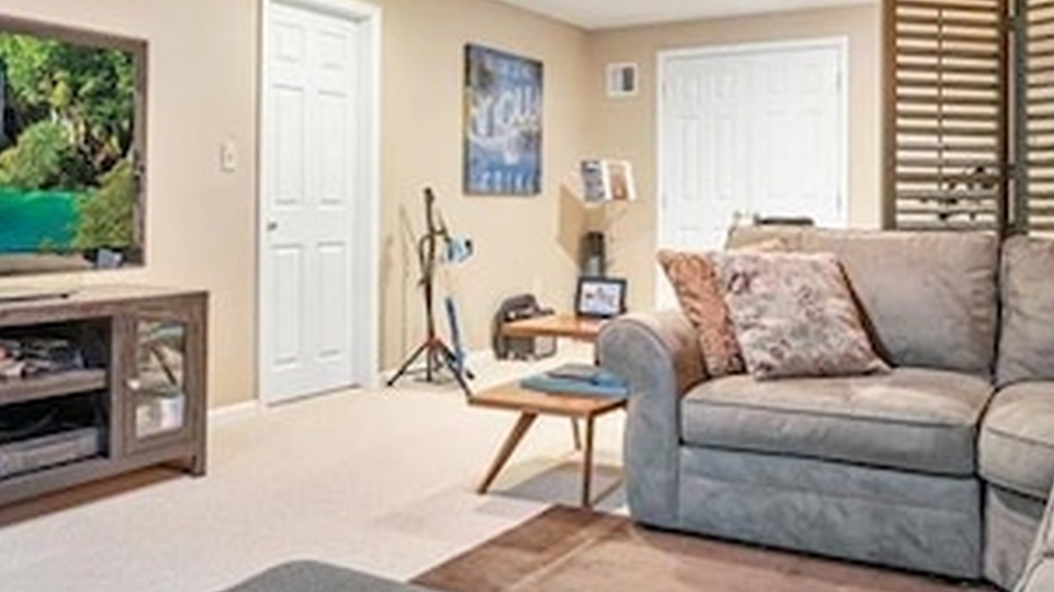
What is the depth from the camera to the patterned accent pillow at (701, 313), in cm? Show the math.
Edges: (682, 251), (735, 374)
Real size parallel to the image plane ~ 42.4 cm
Size in the image = sqrt((735 - 682)**2 + (374 - 251)**2) = 134 px
Focal length ~ 1070 px
Distance = focal length * real size / size in the image = 1070 * 42.4 / 134 = 338.6 cm
